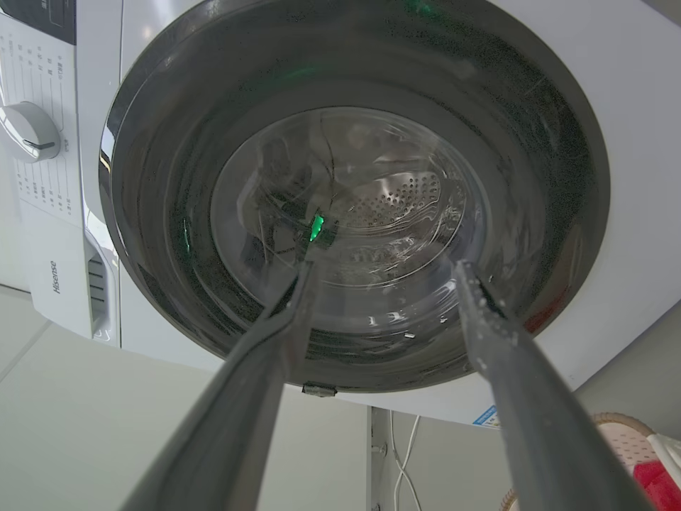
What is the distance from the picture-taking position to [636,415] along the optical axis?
0.461 meters

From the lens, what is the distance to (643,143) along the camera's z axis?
30.8 centimetres

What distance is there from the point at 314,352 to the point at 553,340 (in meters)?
0.338

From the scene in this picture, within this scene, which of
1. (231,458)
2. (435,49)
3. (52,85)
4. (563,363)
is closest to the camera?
(231,458)

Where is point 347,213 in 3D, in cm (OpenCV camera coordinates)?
(0.9, -5.1, 42.1)

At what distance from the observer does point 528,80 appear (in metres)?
0.244

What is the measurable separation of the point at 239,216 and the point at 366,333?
226 millimetres

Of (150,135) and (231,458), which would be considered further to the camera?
(150,135)

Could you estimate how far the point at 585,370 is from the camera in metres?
0.507

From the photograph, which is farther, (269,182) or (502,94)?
(269,182)

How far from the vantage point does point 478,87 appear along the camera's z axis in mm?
255

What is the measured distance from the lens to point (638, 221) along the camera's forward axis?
35.6 cm

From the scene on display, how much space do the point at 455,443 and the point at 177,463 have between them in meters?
0.996

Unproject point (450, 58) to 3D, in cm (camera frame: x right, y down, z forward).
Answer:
(8.0, -14.4, 24.5)

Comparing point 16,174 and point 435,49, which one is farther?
point 16,174

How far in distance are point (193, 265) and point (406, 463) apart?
3.445ft

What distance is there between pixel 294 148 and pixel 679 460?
49.3 centimetres

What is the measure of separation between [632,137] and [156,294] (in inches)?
20.72

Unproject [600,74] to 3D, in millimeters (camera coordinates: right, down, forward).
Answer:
(228, -160, 277)

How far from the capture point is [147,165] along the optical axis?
32.0 centimetres

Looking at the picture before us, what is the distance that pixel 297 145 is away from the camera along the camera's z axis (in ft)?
1.132

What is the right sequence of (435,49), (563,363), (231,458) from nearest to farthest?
(231,458), (435,49), (563,363)

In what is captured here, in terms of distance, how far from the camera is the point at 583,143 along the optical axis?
0.267 metres
